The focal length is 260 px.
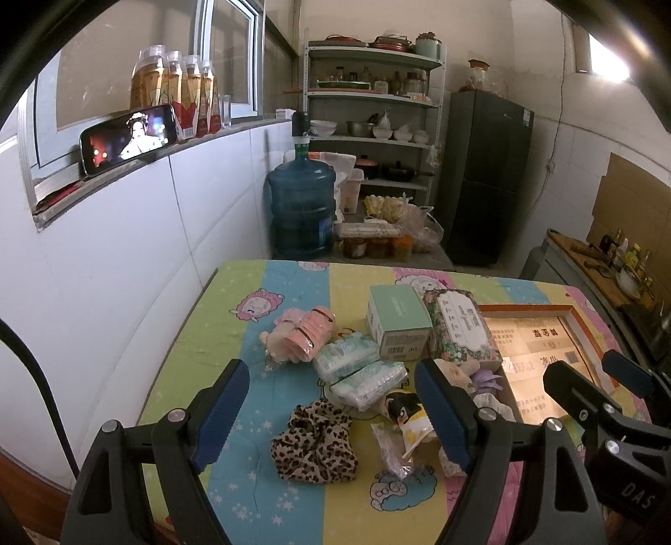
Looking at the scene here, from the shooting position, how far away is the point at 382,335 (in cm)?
29.7

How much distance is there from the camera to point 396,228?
104.7cm

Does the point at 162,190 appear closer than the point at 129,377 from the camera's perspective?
No

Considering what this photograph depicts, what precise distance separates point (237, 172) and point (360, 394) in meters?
0.63

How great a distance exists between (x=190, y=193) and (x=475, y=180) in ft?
6.14

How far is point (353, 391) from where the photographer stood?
0.846 ft

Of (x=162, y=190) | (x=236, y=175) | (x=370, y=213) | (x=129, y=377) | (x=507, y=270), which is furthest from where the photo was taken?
(x=507, y=270)

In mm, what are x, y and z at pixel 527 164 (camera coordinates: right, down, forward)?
(1651, -1092, 1516)

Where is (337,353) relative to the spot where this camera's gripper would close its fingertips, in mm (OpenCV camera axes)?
(6, 39, 179)

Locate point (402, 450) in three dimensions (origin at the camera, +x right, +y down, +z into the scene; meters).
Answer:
(0.064, 0.147, 0.201)

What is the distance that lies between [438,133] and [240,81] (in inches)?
55.37

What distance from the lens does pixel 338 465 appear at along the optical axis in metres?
0.21

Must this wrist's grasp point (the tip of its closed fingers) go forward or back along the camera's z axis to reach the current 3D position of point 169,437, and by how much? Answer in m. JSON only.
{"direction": "back", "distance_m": 0.071}

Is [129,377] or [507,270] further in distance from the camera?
[507,270]

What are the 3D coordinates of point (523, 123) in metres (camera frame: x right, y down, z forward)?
(1.378, -1.227, 1.168)

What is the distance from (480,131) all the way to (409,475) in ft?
6.48

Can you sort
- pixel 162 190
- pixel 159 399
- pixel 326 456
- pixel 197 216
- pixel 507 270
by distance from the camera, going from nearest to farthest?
pixel 326 456 → pixel 159 399 → pixel 162 190 → pixel 197 216 → pixel 507 270

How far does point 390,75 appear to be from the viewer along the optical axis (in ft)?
4.87

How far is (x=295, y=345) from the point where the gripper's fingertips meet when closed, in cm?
17.8

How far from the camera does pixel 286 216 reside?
96.7 centimetres

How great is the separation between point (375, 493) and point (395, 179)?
2.05 meters

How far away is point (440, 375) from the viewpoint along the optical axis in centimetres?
9.6

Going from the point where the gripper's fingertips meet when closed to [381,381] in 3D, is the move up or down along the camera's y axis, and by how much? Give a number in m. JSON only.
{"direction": "down", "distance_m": 0.060}

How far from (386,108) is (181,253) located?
1952mm

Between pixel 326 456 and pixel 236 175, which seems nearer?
pixel 326 456

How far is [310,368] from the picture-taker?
0.33 m

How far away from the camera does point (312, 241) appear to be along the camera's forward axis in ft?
3.38
